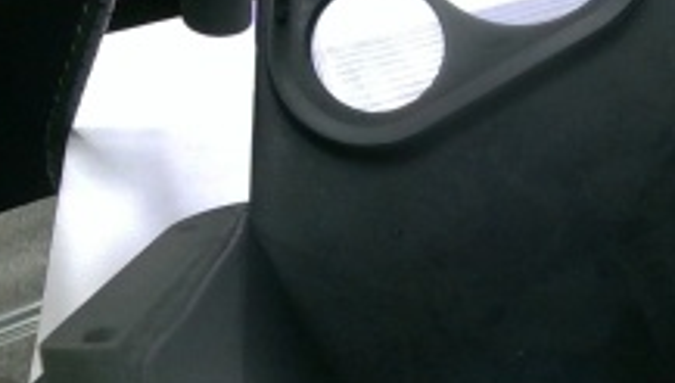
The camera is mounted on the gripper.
[request] What is the depth value of the surface at (203, 291)? Measure in inches.
[reply] 3.0 inches.
[request] For this image, is the camera closer to the surface at (4, 322) or not, when compared with the surface at (440, 241)? Yes or no?
[reply] No.
[request] the depth at the surface at (387, 207)? Measure in inches.
[reply] 3.2 inches.
[request] Give me the depth of the surface at (446, 126). Measure in inches.
[reply] 3.1 inches.
[request] Are the camera and the surface at (514, 306) separated by more than 2 inches? Yes or no?
[reply] Yes.
[request] For this image, is the surface at (533, 157) less than 6.6 inches away from the camera? Yes or no?
[reply] Yes.
